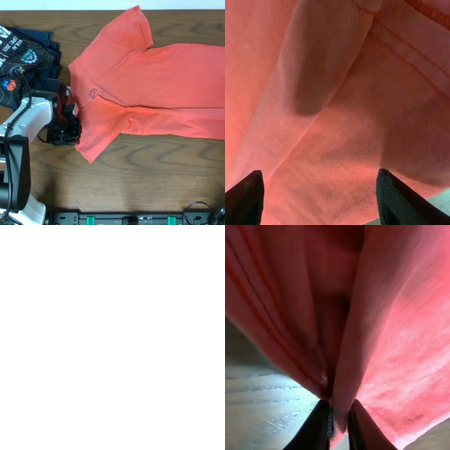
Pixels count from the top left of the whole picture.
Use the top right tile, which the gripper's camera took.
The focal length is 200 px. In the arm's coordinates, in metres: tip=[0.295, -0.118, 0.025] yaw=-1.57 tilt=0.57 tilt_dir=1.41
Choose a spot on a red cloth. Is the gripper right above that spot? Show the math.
Red cloth: pixel (307, 74)
Spot straight below the gripper: (351, 151)
Error right in the image ≈ -0.024 m
Error up in the image ≈ 0.046 m
Image right, in the arm's axes = (cos(yaw), sin(yaw)) = (cos(-1.57), sin(-1.57)) = (0.001, -1.000)
Image up, in the arm's axes = (-sin(yaw), cos(yaw)) = (1.000, 0.001)
Move = error right · image right + error up · image up = -0.024 · (0.001, -1.000) + 0.046 · (1.000, 0.001) = (0.046, 0.024) m
Target = tip + move = (0.295, -0.118) + (0.046, 0.024) = (0.341, -0.094) m
Length of the move = √(0.046² + 0.024²) = 0.052 m
Lined up (within 0.02 m)? 0.052 ≥ 0.02, so no
